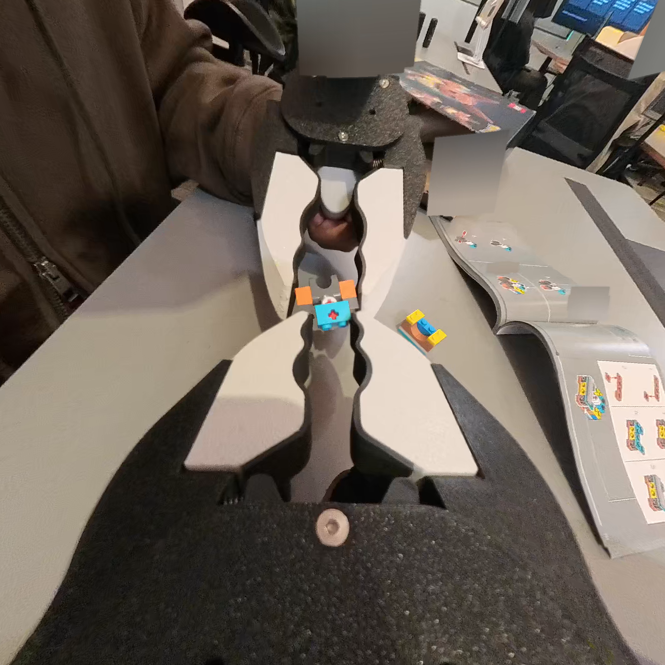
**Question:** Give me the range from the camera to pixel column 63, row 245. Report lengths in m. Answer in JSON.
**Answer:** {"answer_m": 0.186}

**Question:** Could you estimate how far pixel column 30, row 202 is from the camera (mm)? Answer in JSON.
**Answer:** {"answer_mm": 160}

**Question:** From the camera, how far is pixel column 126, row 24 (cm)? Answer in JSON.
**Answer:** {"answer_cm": 20.2}

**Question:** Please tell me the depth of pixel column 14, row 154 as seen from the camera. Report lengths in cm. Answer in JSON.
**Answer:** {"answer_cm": 14.8}

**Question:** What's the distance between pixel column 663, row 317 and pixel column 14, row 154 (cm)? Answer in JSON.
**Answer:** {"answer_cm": 61.9}

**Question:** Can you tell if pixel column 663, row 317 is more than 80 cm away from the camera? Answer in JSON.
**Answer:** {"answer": false}

